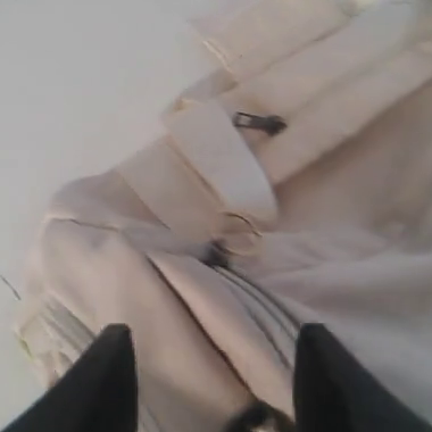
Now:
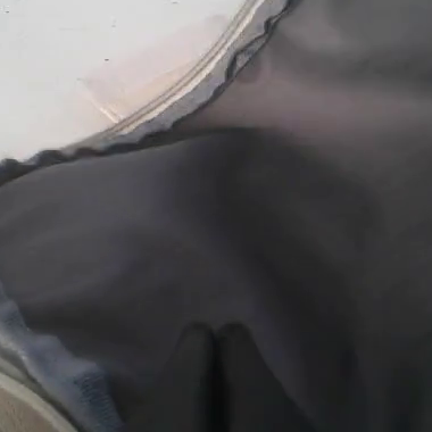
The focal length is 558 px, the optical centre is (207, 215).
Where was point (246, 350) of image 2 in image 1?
on the gripper
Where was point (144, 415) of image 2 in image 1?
on the gripper
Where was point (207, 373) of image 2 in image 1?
on the gripper
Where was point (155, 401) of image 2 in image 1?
on the gripper
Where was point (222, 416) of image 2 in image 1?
on the gripper
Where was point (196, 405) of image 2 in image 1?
on the gripper
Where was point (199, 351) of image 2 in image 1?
on the gripper
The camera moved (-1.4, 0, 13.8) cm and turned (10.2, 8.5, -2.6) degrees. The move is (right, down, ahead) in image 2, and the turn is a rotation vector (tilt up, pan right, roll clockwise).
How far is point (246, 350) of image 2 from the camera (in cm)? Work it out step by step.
Match in image 1: it moves with the camera, so can't triangulate
Estimated depth: about 10.2 cm
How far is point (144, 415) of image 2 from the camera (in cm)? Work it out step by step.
Match in image 1: it moves with the camera, so can't triangulate
Estimated depth: about 8.1 cm
